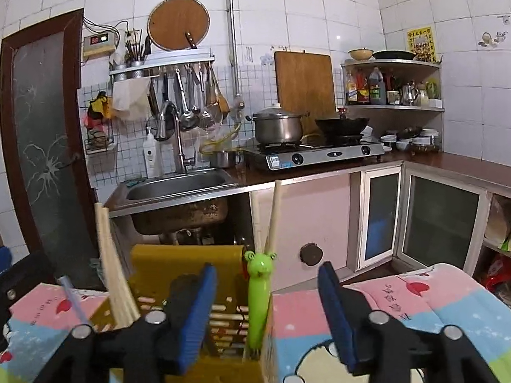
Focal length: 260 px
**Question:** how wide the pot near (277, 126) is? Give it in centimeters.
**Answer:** around 23.0cm

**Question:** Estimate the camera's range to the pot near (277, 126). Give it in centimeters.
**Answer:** around 121.2cm

